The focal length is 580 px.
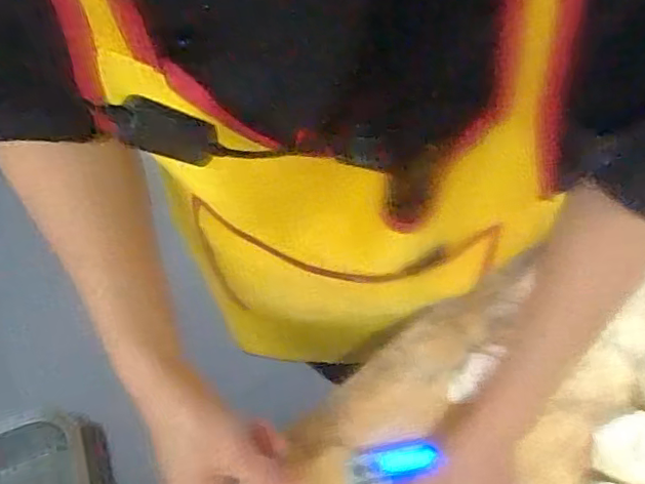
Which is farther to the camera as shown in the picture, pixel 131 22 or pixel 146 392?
pixel 146 392

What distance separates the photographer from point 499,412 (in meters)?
0.37

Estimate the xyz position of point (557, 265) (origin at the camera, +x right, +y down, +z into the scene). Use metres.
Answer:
(0.152, 0.014, 0.353)

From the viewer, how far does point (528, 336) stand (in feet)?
1.20

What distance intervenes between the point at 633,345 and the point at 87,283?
42.0cm

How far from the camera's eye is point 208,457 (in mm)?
376

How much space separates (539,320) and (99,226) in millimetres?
285

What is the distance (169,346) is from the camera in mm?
391

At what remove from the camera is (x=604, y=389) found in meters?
0.45

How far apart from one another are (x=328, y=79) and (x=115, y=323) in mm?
234

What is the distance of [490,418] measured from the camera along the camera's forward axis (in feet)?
1.24

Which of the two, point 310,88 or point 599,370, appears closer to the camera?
point 310,88

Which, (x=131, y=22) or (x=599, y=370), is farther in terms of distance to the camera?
(x=599, y=370)

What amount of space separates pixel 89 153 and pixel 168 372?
142 millimetres

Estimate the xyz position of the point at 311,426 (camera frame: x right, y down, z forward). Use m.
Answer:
(-0.008, 0.160, 0.497)

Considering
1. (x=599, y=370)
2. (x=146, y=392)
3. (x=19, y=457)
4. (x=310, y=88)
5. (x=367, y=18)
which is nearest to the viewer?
(x=367, y=18)

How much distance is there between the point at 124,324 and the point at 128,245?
5.0 cm

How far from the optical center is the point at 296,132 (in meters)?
0.24

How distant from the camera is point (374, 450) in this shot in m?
0.47

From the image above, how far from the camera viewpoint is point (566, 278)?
1.134ft

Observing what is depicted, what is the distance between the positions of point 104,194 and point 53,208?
2.9 centimetres

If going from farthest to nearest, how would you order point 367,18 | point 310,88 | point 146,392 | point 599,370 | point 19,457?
point 19,457, point 599,370, point 146,392, point 310,88, point 367,18

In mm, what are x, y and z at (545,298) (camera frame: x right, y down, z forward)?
(147, 37, 359)
